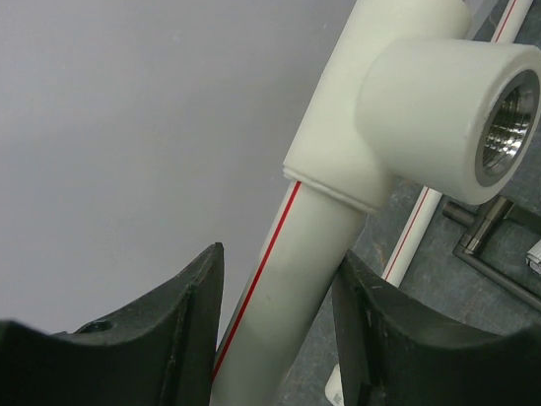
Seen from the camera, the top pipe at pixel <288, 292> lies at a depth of 11.6 cm.
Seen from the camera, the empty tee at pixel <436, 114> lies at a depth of 8.6 cm.
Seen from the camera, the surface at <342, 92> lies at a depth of 10.7 cm.
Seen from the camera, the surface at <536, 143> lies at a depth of 42.4 cm.
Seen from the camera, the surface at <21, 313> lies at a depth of 45.2 cm.
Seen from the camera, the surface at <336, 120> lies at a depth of 10.6 cm.
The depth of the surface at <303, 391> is 58.7 cm.
